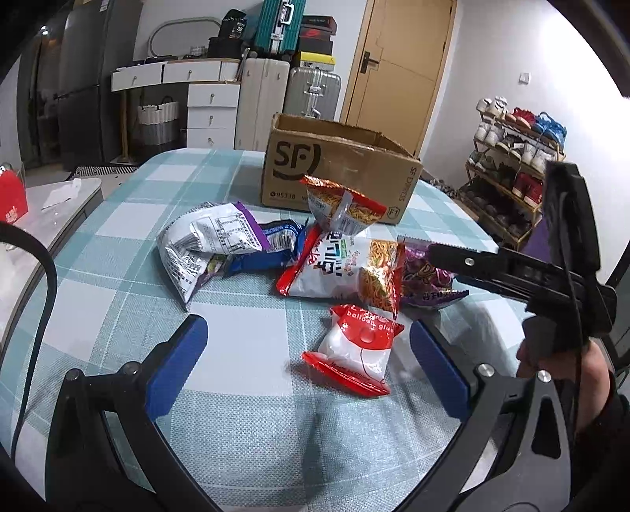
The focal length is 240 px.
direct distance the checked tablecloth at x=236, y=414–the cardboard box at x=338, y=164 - 304 millimetres
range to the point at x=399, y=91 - 2251 millimetres
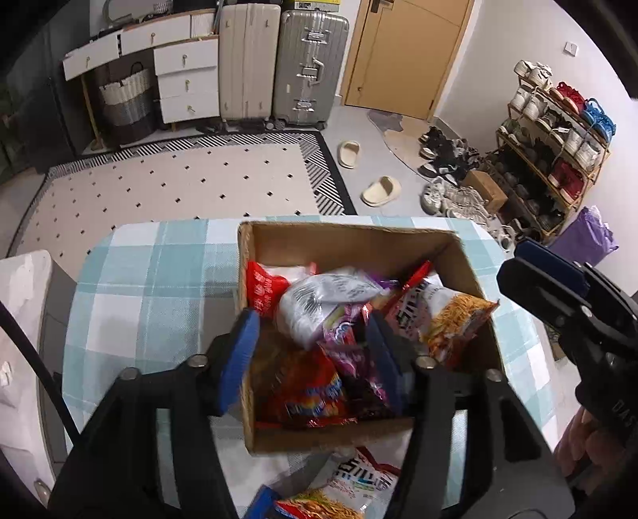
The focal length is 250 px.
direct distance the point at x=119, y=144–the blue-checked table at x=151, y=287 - 1857 millimetres
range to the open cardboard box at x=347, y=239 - 226 millimetres
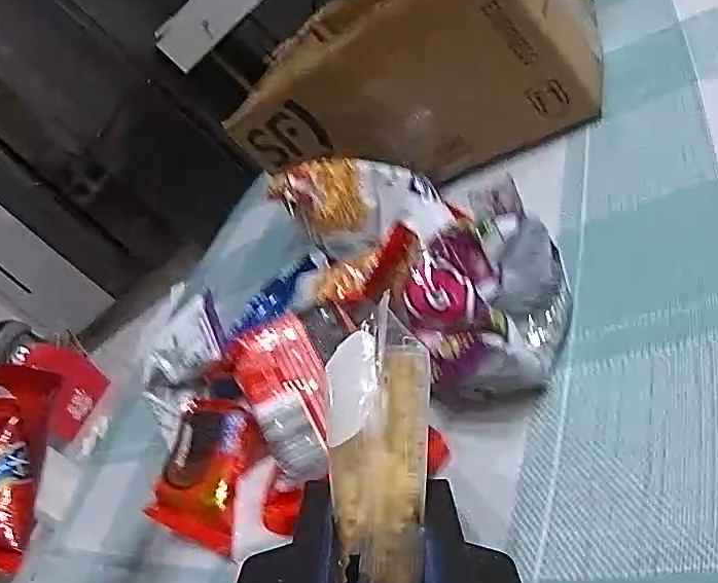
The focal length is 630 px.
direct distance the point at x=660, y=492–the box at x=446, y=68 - 265 millimetres
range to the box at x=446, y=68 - 352 millimetres
